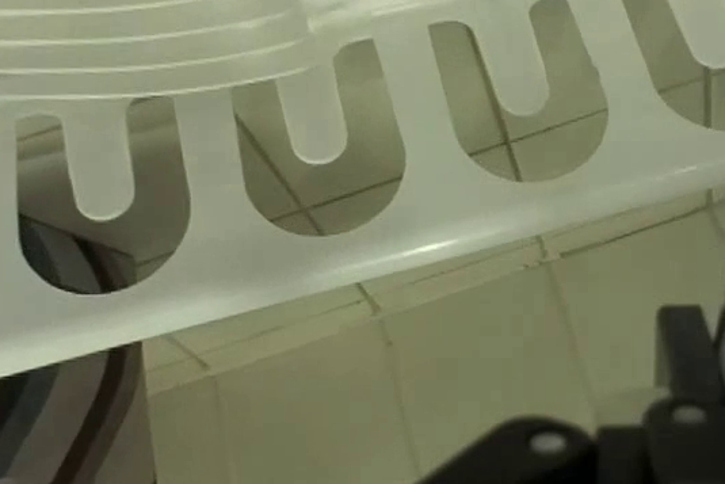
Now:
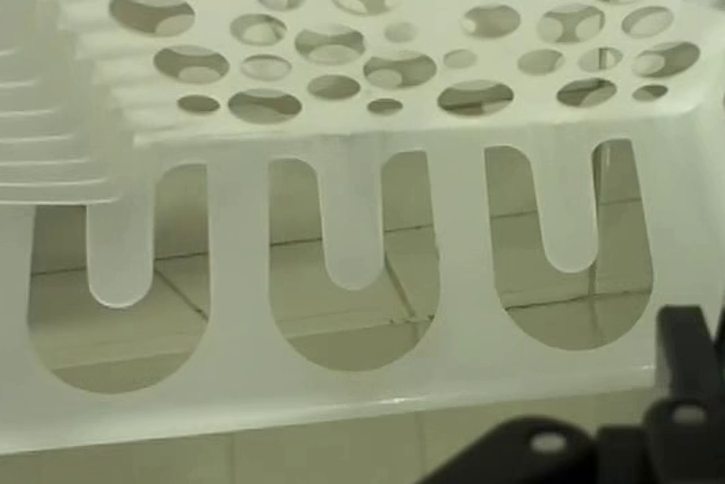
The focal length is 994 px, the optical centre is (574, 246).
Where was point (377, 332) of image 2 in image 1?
[514, 277]
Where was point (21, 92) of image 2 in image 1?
out of view
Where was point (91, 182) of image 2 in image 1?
[282, 51]
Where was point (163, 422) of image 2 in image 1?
[385, 250]
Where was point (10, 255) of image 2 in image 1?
[217, 141]
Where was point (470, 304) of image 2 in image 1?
[637, 109]
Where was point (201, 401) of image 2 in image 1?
[416, 226]
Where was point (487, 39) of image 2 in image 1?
out of view
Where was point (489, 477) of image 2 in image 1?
on the gripper
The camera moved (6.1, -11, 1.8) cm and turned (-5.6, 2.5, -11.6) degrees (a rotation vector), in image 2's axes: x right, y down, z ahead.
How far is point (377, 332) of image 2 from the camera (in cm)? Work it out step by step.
Match in image 1: (514, 277)
Lens distortion: small
Corrected for the turn = (514, 277) rotated by (5.6, -2.5, 11.6) degrees = (475, 163)
Parallax in y = 163 - 332 = -169 px
Pixels from centre = 163 - 246 = -83 px
Depth = (focal length * move down - pixels from centre * move ahead) / parallax = (994 * (-11) - (-83) * 1.8) / (-169) = (-10934 - (-149.4)) / (-169) = -10784.6 / (-169) = 63.8 cm
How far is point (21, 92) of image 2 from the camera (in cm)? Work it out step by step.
Match in image 1: out of view, so can't triangulate
Depth ≈ 29.4 cm
